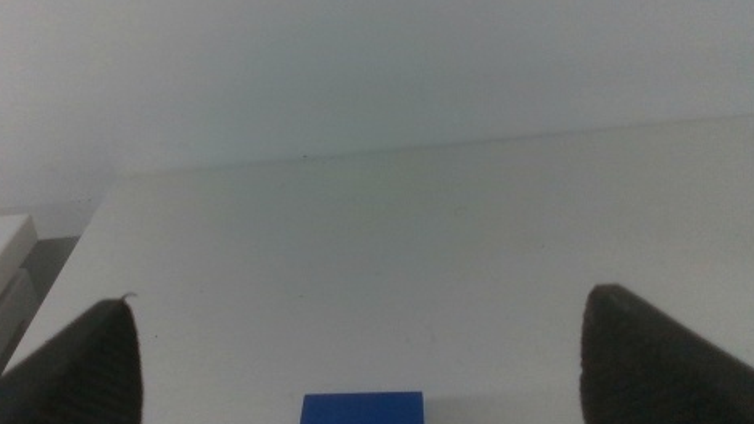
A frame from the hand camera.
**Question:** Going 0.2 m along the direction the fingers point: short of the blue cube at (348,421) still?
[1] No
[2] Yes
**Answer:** 1

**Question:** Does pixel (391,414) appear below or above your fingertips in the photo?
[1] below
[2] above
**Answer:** 1

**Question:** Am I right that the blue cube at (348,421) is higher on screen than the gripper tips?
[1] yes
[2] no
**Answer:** 2

